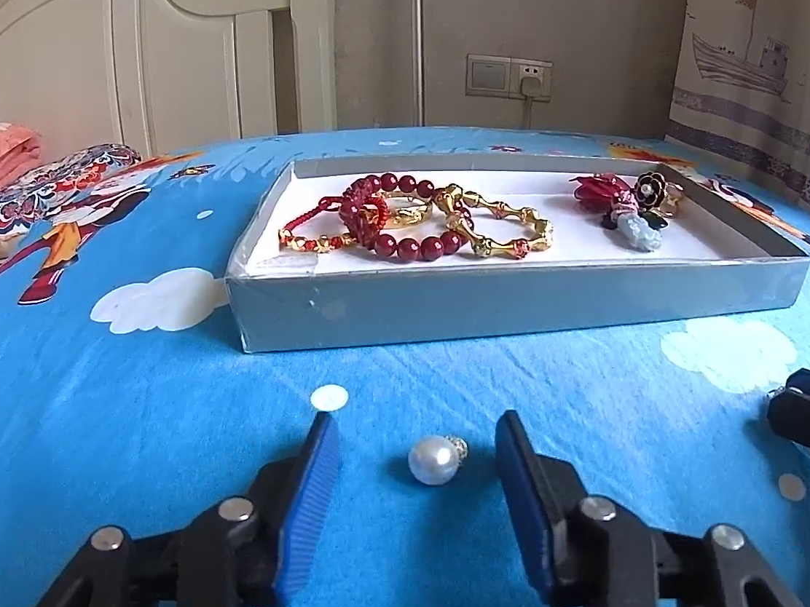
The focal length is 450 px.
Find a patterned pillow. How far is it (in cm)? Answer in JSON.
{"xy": [49, 191], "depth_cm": 48.5}
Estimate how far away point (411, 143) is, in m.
0.46
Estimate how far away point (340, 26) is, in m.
0.74
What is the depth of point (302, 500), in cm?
8.0
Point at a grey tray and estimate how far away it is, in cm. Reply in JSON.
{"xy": [522, 302], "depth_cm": 16.3}
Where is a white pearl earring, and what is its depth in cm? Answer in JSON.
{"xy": [427, 460], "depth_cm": 11.3}
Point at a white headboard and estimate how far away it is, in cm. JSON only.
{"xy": [142, 31], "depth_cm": 68.1}
